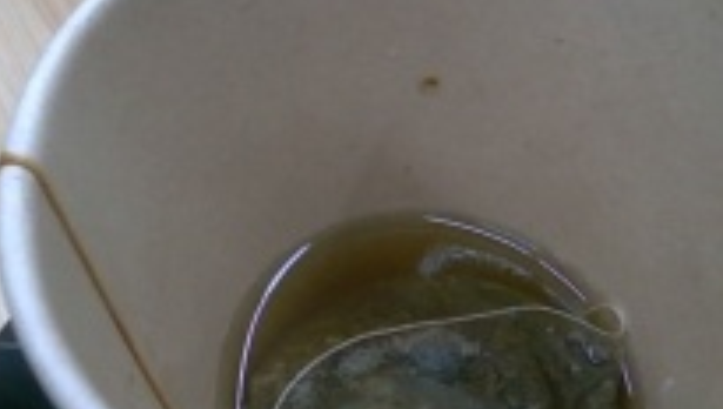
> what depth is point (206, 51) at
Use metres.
Depth: 0.09 metres.
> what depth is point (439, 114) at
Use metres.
Depth: 0.11 metres.
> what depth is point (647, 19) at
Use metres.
Depth: 0.09 metres.
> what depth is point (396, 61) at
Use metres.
Depth: 0.10 metres.
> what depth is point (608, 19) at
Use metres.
Depth: 0.09 metres.
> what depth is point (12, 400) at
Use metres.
Depth: 0.07 metres.
